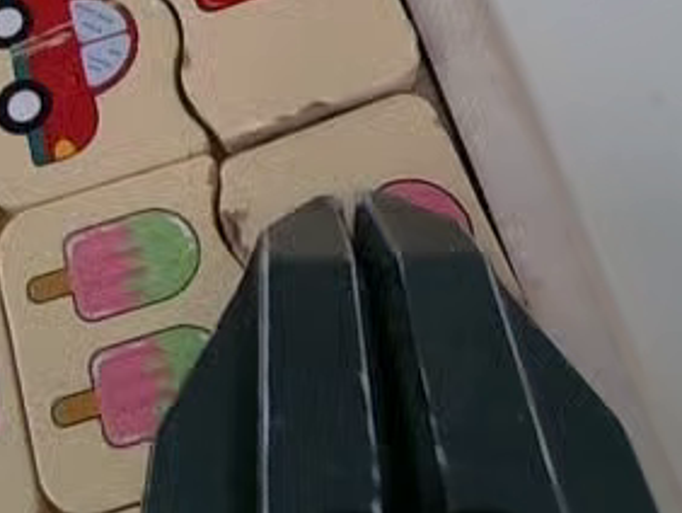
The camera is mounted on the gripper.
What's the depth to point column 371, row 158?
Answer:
10.9cm
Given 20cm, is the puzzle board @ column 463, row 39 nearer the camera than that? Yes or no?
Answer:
yes
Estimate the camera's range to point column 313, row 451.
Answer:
6.3cm
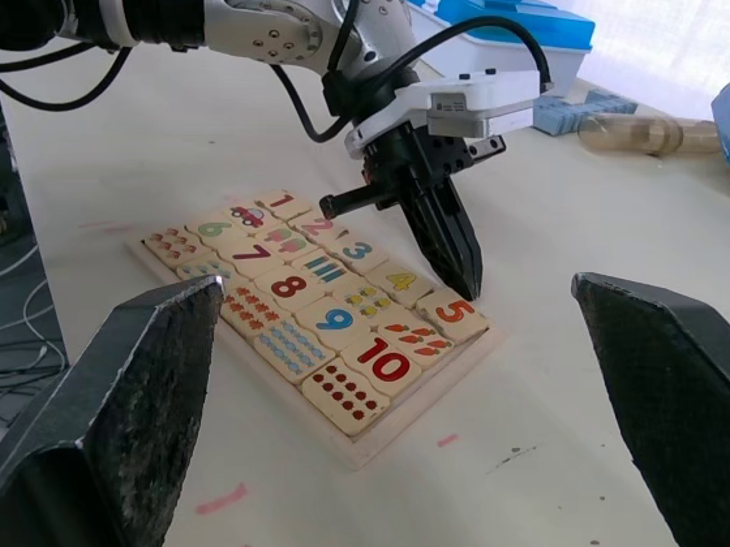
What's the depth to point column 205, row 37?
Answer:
27.2cm
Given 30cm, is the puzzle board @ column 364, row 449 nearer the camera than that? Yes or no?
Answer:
yes
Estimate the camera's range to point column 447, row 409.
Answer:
24.5cm
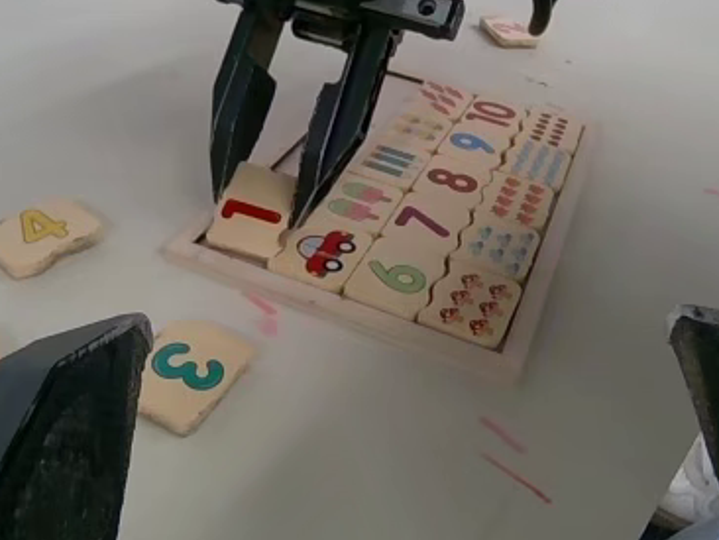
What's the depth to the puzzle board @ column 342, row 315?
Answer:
25.2cm
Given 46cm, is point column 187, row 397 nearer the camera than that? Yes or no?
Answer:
yes
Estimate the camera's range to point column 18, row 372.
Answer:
7.4cm
